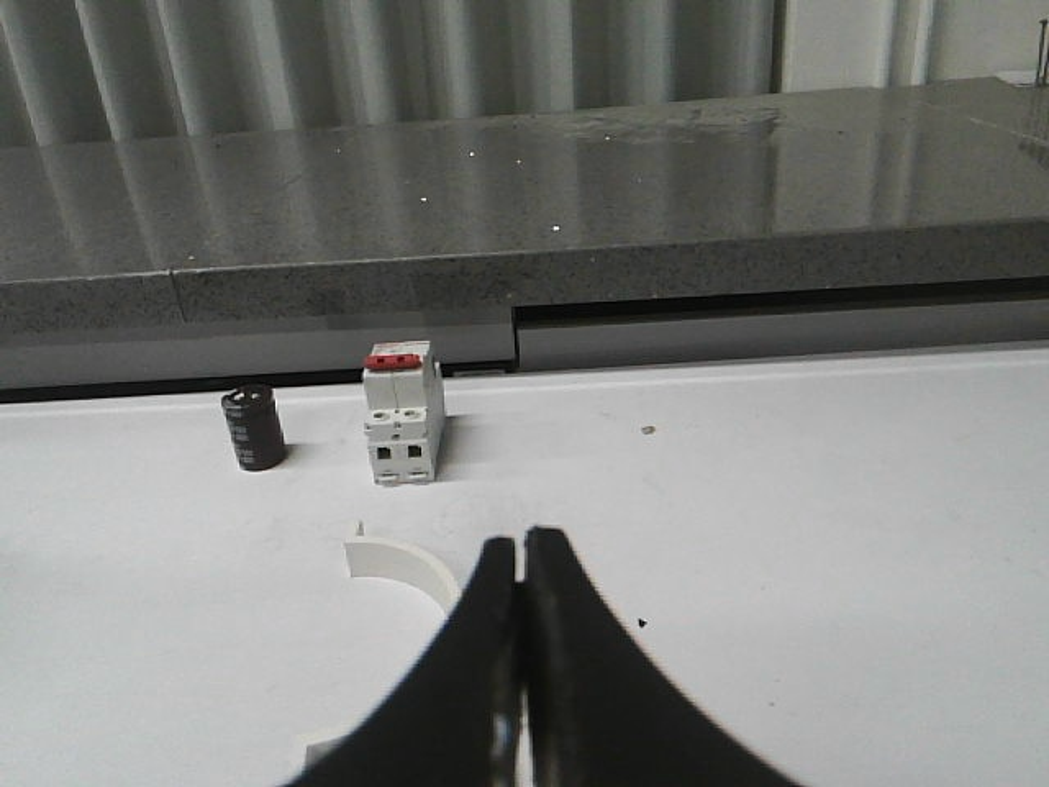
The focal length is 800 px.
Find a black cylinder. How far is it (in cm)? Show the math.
Position in the image: (249, 409)
Edges: (243, 385), (264, 468)
Apparent size = sqrt((264 - 243)**2 + (468 - 385)**2) = 86 px
Real size ~ 5.3 cm
Depth = focal length * real size / apparent size = 800 * 5.3 / 86 = 49.3 cm
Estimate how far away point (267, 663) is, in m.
0.358
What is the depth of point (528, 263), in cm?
54.3
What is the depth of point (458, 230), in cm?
59.5
